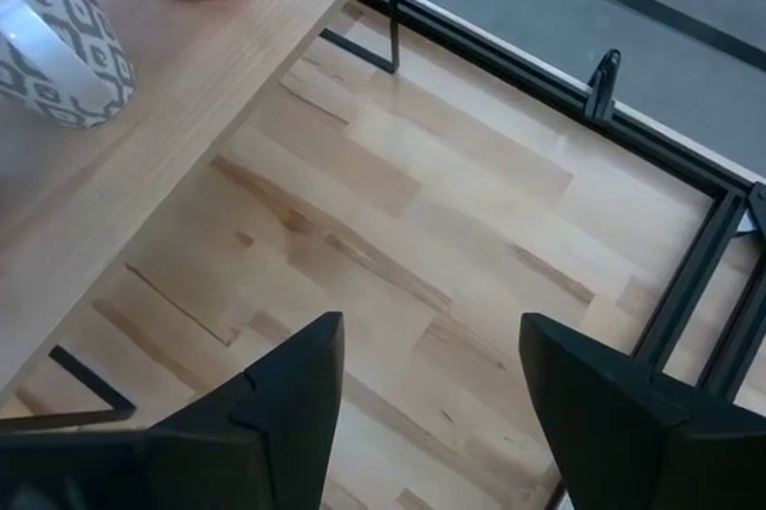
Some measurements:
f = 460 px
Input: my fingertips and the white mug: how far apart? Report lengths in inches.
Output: 8.8 inches.
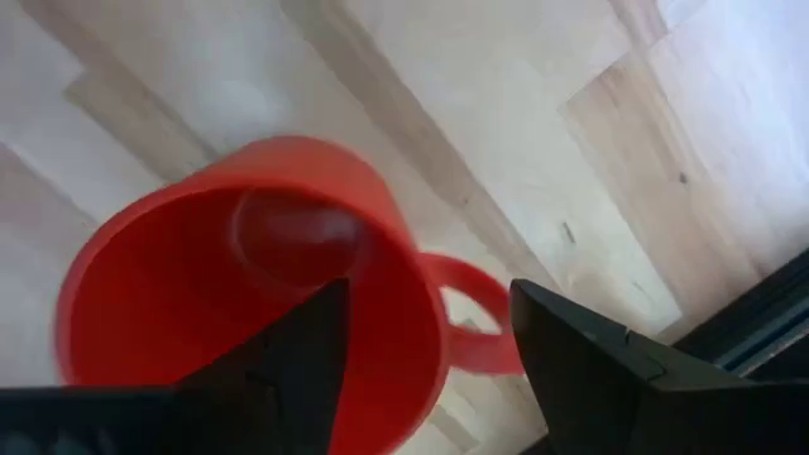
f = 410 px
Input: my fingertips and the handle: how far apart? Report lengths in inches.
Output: 2.7 inches.
